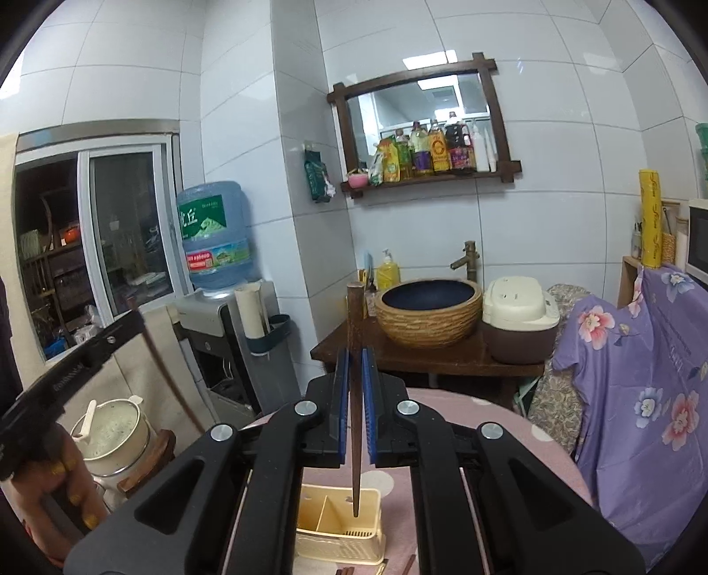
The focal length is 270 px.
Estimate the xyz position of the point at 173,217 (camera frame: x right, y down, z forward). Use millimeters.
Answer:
(-777, -293, 954)

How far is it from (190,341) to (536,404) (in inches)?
50.66

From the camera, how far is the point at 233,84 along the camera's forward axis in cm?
83.9

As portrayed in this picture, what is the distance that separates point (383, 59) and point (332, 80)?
0.900 feet

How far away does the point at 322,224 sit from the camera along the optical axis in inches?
41.68

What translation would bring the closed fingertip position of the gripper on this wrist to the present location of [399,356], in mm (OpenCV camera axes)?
(140, 187, 706)

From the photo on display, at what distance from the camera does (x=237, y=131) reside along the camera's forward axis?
897mm

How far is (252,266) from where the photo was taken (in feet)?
3.250

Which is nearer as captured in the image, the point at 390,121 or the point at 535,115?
the point at 535,115

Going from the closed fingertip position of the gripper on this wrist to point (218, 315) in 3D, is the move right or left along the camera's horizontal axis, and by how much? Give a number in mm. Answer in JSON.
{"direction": "left", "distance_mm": 436}

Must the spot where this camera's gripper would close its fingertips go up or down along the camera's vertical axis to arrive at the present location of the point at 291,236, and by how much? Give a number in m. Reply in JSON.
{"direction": "up", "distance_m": 0.208}

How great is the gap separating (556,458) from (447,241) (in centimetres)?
91.4

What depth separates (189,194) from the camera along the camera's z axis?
2.515 feet

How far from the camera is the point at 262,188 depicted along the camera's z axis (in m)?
0.921

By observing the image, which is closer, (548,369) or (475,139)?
(548,369)

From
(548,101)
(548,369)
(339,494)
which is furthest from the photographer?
(548,101)

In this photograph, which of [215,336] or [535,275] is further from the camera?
[535,275]

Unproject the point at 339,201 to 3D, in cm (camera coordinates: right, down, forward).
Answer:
(-6.9, -37.6, 117.5)

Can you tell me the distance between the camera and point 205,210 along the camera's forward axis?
2.588ft

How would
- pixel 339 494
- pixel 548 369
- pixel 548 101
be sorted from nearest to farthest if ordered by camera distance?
1. pixel 339 494
2. pixel 548 369
3. pixel 548 101

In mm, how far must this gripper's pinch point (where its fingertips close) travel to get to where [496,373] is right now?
712

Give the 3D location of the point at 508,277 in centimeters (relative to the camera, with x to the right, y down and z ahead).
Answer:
(51.1, -2.6, 80.2)

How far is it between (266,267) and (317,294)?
229 millimetres

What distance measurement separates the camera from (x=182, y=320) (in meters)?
0.919

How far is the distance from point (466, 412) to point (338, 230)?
0.883 metres

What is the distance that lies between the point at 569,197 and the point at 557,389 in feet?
2.419

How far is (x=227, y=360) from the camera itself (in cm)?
92.4
